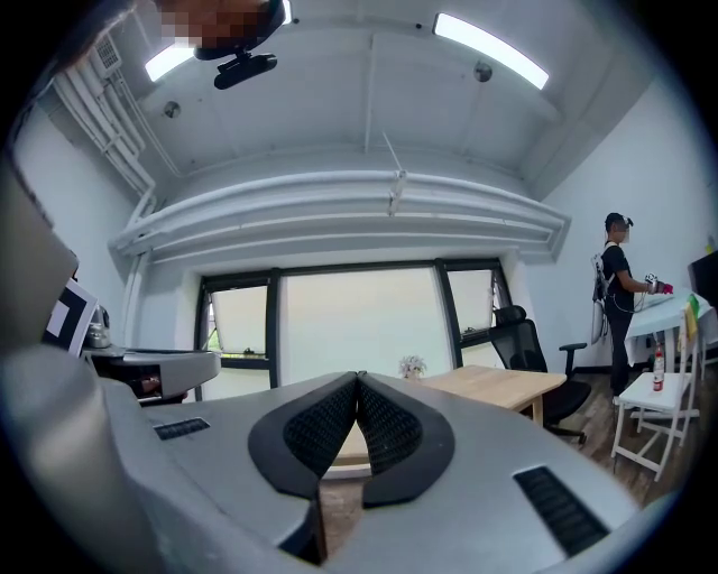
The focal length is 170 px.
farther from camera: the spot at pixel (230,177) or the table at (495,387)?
the spot at pixel (230,177)
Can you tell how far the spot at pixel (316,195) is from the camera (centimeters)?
106.7 cm
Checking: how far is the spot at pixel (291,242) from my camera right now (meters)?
1.337 m
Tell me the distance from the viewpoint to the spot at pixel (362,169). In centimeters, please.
152.9 cm
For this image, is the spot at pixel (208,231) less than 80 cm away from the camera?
no
